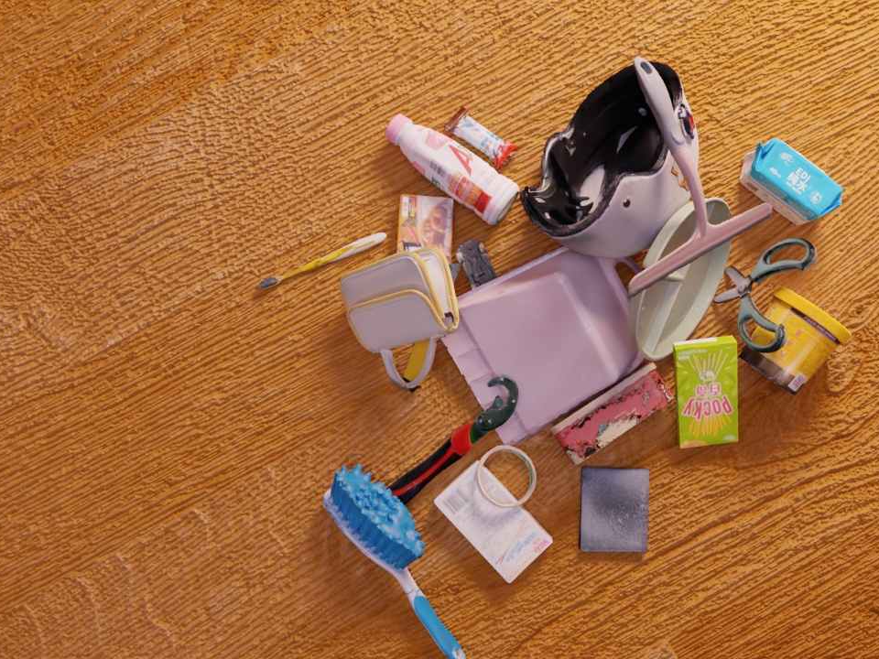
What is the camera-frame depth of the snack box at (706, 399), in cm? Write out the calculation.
Edges: (704, 338), (710, 445)
Real span parallel to the image plane: about 14.9 cm
Span in the image = sqrt((710 - 704)^2 + (445 - 338)^2) = 107 px
Focal length: about 840 px
Depth = focal length * real span / span in the image = 840 * 14.9 / 107 = 117.0 cm
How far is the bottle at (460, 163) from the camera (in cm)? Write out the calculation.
Edges: (388, 123), (509, 209)
Real span parallel to the image plane: about 20.5 cm
Span in the image = sqrt((509 - 388)^2 + (209 - 123)^2) = 148 px
Depth = focal length * real span / span in the image = 840 * 20.5 / 148 = 116.4 cm
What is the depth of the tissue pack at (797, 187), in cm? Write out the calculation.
Edges: (749, 152), (829, 213)
Real span parallel to the image plane: about 14.0 cm
Span in the image = sqrt((829 - 749)^2 + (213 - 152)^2) = 101 px
Depth = focal length * real span / span in the image = 840 * 14.0 / 101 = 116.4 cm
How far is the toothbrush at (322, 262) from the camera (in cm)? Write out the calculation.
Edges: (258, 286), (387, 234)
Real span parallel to the image plane: about 19.3 cm
Span in the image = sqrt((387 - 258)^2 + (286 - 234)^2) = 139 px
Depth = focal length * real span / span in the image = 840 * 19.3 / 139 = 116.6 cm
